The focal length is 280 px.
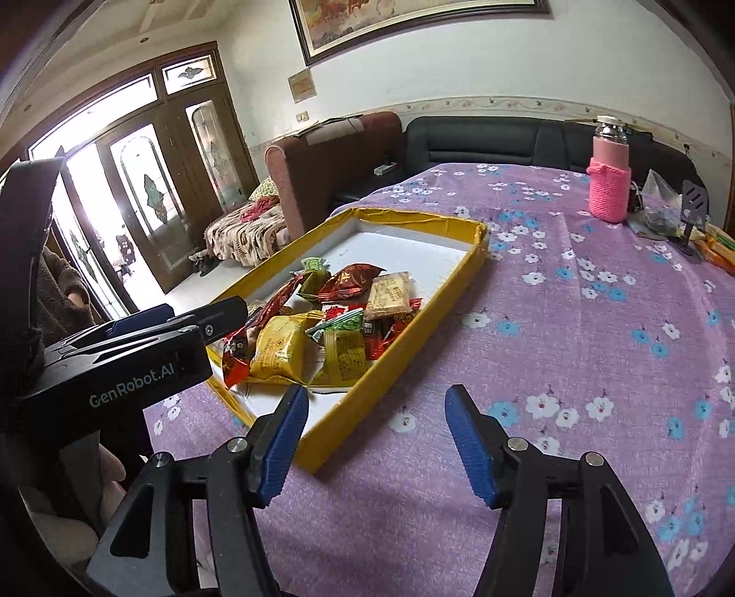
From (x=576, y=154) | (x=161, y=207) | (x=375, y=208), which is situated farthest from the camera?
(x=161, y=207)

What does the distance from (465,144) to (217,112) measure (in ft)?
9.260

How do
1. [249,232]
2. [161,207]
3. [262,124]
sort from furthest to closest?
1. [262,124]
2. [161,207]
3. [249,232]

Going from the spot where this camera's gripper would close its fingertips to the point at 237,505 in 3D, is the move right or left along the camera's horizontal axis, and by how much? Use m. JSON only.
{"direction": "left", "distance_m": 0.034}

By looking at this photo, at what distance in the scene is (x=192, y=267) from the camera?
2.631 m

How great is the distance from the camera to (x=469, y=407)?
9.6 cm

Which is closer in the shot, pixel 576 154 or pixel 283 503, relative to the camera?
pixel 283 503

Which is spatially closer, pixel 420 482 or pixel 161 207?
pixel 420 482

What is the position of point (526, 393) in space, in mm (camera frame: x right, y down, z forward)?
(114, 58, 185)

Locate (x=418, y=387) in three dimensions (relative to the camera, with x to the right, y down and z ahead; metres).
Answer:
(0.033, 0.056, 0.212)

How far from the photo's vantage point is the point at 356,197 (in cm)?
135.8

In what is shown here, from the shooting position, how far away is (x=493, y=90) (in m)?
1.160

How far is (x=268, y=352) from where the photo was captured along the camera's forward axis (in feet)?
0.730

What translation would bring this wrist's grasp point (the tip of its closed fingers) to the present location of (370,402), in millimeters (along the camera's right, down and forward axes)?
(-4, 25, 66)

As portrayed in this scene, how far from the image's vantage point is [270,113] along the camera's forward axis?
7.351ft

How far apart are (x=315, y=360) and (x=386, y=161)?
1.715 metres

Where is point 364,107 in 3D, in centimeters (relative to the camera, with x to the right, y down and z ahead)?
(-8.2, -159.1, 172.8)

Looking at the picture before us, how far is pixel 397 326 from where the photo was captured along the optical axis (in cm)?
23.8

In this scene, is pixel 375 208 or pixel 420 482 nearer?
pixel 420 482

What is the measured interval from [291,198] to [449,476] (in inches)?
56.75

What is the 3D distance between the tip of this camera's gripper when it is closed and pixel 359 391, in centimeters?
5.0

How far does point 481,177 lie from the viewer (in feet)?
1.881

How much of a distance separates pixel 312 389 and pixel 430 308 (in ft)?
0.380

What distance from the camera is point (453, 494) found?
0.143 m

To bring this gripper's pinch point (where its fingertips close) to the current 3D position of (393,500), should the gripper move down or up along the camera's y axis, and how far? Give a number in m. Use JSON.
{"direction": "down", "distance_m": 0.078}

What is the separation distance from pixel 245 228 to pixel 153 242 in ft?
4.514

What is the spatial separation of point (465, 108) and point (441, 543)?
1.948 m
